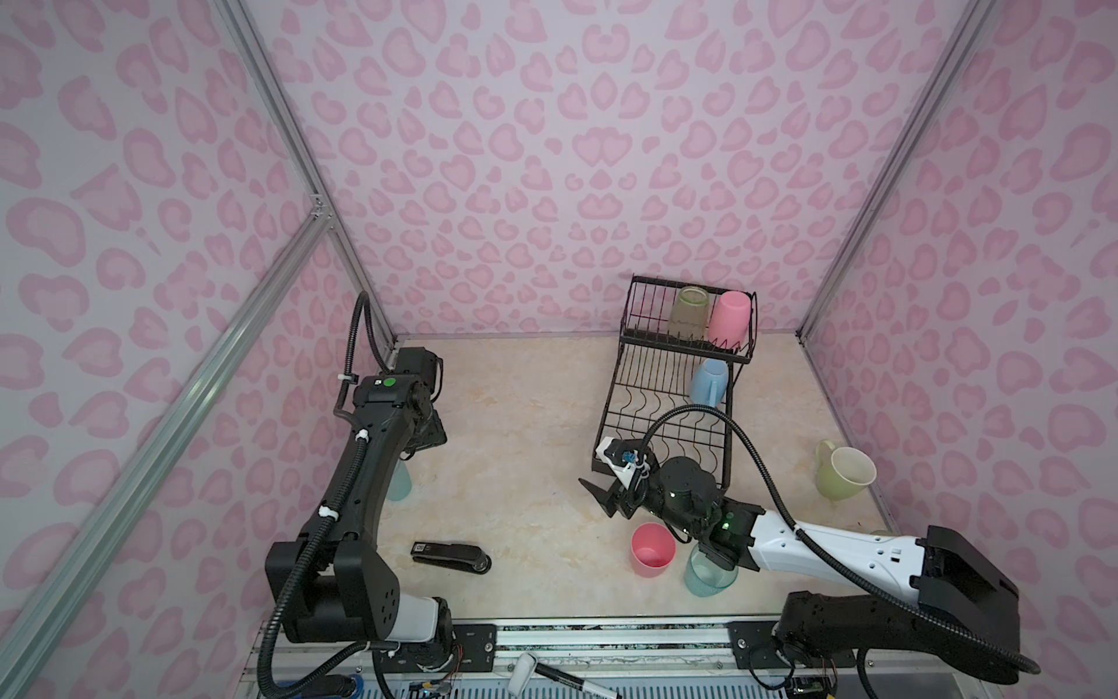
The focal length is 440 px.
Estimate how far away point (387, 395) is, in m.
0.555
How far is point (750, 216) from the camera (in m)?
0.998
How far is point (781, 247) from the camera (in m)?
1.059
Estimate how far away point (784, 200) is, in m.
0.969
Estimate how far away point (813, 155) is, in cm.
89.6
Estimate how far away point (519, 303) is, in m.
1.182
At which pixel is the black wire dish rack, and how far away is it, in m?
(753, 302), 0.870 m
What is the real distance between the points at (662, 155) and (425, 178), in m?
0.503
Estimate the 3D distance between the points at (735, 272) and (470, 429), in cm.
77.0
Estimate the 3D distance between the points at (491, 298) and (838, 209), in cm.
85.8
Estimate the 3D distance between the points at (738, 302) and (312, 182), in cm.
89.7
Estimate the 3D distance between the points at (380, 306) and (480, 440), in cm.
47.7
